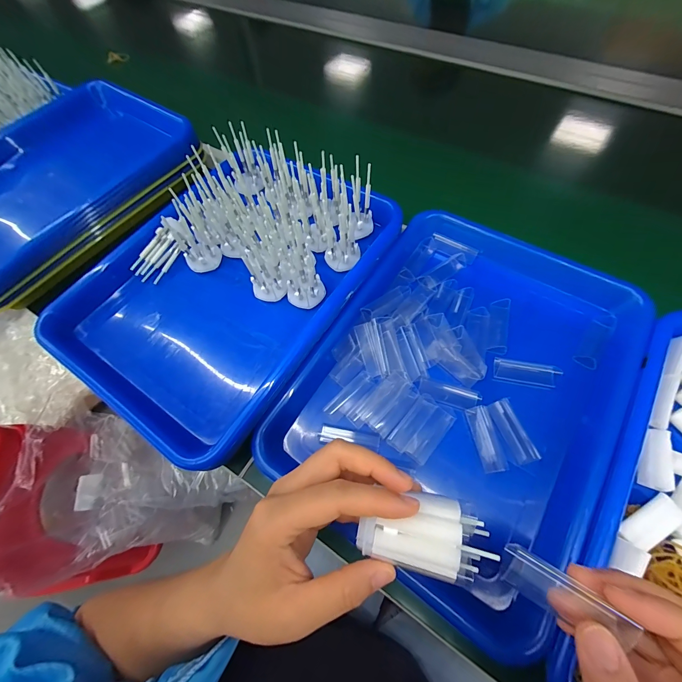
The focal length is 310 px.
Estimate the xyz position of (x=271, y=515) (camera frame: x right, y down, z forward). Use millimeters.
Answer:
(-37, 94, 166)

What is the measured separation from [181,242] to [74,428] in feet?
1.81

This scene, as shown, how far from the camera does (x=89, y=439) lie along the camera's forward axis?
66.4 centimetres

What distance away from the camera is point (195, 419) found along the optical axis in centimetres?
27.8

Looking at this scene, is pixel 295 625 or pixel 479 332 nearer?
pixel 295 625

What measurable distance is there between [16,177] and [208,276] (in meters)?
0.38

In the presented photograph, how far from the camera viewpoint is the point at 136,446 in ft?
2.31

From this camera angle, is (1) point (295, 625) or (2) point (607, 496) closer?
(1) point (295, 625)

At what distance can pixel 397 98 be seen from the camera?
1669mm

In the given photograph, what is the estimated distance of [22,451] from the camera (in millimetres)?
556

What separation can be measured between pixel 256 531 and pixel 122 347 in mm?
246

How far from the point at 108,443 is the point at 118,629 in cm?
55.8

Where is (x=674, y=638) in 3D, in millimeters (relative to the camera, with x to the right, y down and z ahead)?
(137, 122, 127)

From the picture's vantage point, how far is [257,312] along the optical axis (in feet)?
1.07

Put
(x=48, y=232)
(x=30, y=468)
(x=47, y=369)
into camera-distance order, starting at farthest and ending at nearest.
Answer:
(x=47, y=369)
(x=30, y=468)
(x=48, y=232)

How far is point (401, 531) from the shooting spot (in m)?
0.17

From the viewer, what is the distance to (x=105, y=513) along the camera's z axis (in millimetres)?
618

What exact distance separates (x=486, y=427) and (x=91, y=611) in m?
0.35

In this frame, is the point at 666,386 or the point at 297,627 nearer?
the point at 297,627

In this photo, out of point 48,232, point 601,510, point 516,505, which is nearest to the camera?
point 601,510

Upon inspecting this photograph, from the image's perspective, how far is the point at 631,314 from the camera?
0.957ft

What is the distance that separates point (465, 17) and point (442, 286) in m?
1.61

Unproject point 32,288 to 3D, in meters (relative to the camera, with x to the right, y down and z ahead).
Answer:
(-0.338, -0.057, 0.338)
